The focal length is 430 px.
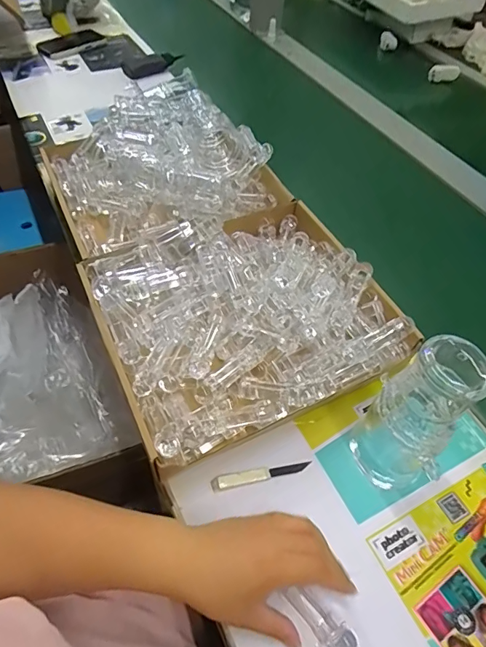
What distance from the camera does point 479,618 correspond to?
36.7 cm

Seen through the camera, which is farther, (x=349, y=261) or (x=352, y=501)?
(x=349, y=261)

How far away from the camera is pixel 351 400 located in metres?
0.485

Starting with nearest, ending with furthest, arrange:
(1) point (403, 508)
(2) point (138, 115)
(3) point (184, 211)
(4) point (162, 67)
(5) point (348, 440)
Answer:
(1) point (403, 508) < (5) point (348, 440) < (3) point (184, 211) < (2) point (138, 115) < (4) point (162, 67)

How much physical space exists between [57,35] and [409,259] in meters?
1.078

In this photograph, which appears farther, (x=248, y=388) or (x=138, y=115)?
(x=138, y=115)

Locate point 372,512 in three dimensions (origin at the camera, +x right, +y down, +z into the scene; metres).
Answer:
(0.125, 0.182, 0.414)

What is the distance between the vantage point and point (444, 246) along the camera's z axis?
109.1cm

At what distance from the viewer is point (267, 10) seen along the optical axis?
115.1cm

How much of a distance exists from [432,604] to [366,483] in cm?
10.9

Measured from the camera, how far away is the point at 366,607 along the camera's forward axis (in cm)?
36.5

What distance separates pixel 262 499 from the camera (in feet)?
1.366

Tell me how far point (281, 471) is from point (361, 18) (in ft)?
4.688

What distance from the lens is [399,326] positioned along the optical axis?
18.27 inches

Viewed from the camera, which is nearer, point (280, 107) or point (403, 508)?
point (403, 508)

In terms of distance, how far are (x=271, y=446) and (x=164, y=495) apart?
11.7 cm

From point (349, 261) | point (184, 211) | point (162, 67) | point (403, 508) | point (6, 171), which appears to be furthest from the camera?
point (6, 171)

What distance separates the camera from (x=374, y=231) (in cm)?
125.2

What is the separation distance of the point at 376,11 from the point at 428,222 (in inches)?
24.61

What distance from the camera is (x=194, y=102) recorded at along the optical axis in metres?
0.668

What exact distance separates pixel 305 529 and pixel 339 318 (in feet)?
0.737

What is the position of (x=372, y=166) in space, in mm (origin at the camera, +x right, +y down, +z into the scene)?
(347, -419, 1146)

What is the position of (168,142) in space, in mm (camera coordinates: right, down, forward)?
(-109, -265, 625)
